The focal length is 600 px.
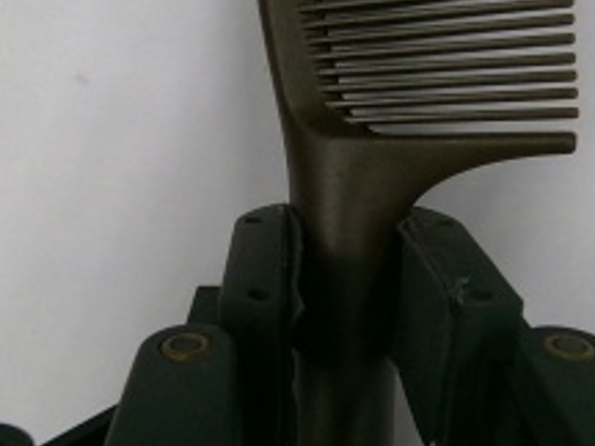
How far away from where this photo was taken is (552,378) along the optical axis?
0.065m

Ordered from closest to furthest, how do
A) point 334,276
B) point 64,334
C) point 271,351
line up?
point 271,351, point 334,276, point 64,334

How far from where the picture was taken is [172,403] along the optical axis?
62 mm

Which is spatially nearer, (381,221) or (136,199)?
(381,221)

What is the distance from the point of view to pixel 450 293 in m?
0.076

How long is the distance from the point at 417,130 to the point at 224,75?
5.1 cm

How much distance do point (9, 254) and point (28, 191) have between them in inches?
0.64

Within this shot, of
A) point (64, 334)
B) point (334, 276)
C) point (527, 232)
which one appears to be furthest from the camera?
point (64, 334)

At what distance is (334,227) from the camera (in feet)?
0.314

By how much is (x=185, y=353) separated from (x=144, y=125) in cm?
7.8

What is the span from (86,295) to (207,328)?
7.5cm

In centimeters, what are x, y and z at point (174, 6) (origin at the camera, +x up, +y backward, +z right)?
(4.7, -13.3, -2.7)

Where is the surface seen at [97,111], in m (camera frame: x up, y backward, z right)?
(0.025, -0.138, -0.045)

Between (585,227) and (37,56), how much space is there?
0.412 feet

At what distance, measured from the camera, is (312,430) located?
0.097m

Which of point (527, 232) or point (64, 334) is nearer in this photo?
point (527, 232)

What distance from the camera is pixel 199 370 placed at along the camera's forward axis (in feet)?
0.221

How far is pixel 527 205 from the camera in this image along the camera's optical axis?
118 millimetres

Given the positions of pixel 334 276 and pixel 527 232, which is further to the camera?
pixel 527 232

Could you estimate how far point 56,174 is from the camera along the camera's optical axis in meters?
0.140

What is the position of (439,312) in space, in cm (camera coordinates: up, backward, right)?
(-1.2, -7.8, 1.9)

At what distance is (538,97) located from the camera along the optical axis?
95 mm
